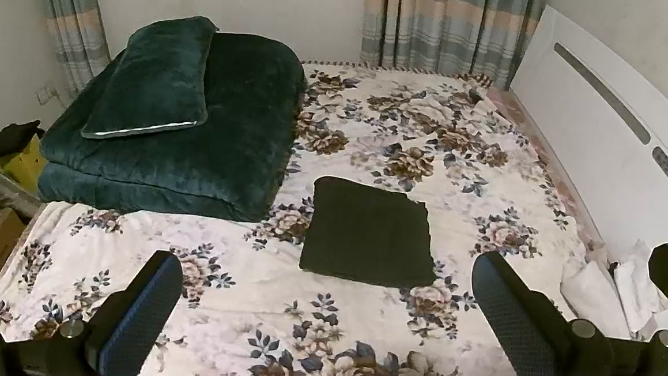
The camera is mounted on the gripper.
Does the dark garment near column 366, row 233 measure wider than 500 mm across? (yes/no)
no
What is the distance between the camera and the dark garment near column 366, row 233? No need to be exact.
838 mm
I'd like the distance from the camera to the dark green quilt near column 222, row 168. No need to be exact.
868 mm
